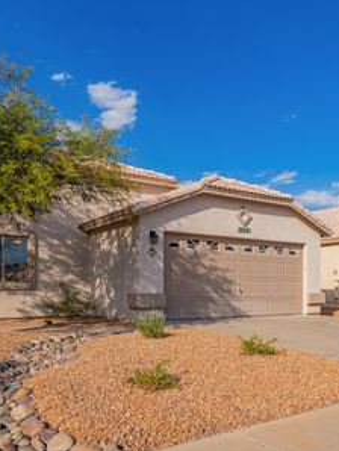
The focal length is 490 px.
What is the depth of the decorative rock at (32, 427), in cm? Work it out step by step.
Opposite edges: (20, 426), (46, 426)
Physical size ~ 30.1 cm
Size in pixels = 46 - 20 = 26 px
Depth = focal length * physical size / size in pixels = 490 * 30.1 / 26 = 567.3 cm
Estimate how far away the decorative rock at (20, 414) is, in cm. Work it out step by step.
Opposite edges: (11, 418), (32, 407)
Physical size ~ 29.0 cm
Size in pixels = sqrt((32 - 11)**2 + (418 - 407)**2) = 24 px
Depth = focal length * physical size / size in pixels = 490 * 29.0 / 24 = 592.1 cm
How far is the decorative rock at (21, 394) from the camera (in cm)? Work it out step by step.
Opposite edges: (9, 397), (30, 391)
Physical size ~ 30.3 cm
Size in pixels = sqrt((30 - 9)**2 + (397 - 391)**2) = 22 px
Depth = focal length * physical size / size in pixels = 490 * 30.3 / 22 = 674.9 cm
